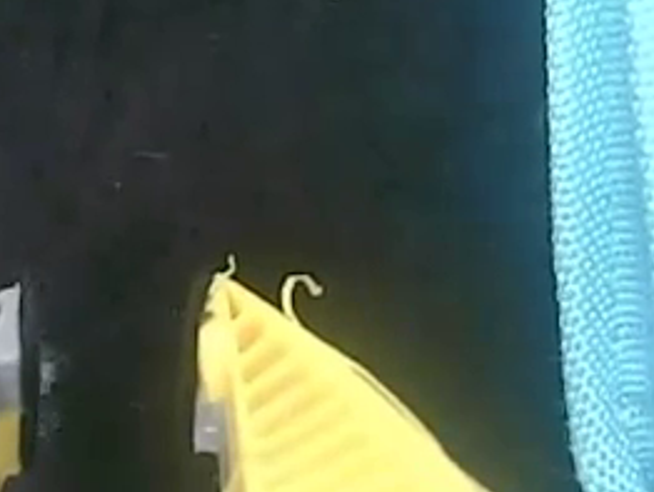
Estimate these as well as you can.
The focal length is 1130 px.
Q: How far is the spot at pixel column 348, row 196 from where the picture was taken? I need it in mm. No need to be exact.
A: Roughly 149mm.
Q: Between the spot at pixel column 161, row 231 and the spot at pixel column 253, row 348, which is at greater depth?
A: The spot at pixel column 161, row 231.
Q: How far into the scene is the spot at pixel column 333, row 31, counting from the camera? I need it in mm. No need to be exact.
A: Roughly 148mm.
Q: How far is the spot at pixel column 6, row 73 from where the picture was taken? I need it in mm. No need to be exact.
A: Roughly 141mm.
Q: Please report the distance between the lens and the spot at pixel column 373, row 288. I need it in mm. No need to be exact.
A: Roughly 149mm.
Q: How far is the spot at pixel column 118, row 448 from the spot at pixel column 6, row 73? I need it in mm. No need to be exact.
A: Roughly 50mm.
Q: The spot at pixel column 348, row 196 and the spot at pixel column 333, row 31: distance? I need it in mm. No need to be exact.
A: Roughly 21mm.
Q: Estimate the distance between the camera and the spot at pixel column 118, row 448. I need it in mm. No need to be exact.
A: Roughly 143mm.
